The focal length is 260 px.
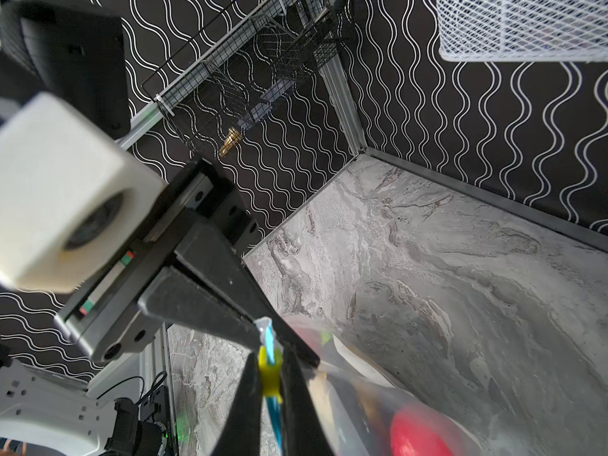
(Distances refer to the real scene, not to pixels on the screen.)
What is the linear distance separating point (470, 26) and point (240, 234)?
252mm

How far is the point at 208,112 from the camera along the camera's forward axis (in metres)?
0.526

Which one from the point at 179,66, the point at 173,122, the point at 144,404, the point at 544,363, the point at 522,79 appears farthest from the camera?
the point at 144,404

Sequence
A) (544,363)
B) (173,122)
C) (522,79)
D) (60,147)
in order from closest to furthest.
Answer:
(60,147) → (544,363) → (522,79) → (173,122)

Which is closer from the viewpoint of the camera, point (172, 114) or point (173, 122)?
point (172, 114)

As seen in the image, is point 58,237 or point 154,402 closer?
point 58,237

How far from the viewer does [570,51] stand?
0.199 m

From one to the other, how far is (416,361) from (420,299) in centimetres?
9.0

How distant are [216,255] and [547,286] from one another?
1.526 feet

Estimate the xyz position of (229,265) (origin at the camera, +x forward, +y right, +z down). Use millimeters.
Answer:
(112, -34, 16)

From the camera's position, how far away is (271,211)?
73.2cm

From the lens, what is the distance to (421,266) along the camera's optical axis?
0.478m

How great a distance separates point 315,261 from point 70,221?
1.766 feet

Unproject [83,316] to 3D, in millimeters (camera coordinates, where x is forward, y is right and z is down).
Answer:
(104, -100, 38)

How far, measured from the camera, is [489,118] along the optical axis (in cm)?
44.4

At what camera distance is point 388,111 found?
1.978ft

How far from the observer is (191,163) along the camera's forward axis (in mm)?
127

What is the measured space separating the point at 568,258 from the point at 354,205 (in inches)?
13.43

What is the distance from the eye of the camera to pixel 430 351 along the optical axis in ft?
1.317

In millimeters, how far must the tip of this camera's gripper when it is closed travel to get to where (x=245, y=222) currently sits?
92

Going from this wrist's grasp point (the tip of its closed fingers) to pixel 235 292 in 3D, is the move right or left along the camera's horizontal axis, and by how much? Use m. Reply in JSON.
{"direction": "left", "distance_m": 0.017}

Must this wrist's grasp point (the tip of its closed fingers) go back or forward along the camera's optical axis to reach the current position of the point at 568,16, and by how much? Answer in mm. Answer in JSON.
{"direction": "forward", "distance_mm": 91}

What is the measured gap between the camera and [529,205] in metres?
0.487

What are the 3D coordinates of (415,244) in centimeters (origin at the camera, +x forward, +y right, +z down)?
(50.6, 20.2, 2.7)

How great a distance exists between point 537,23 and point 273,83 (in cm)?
47.6

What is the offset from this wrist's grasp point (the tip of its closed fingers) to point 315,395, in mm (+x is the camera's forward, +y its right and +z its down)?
(62, 20, 45)

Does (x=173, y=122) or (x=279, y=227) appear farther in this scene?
(x=279, y=227)
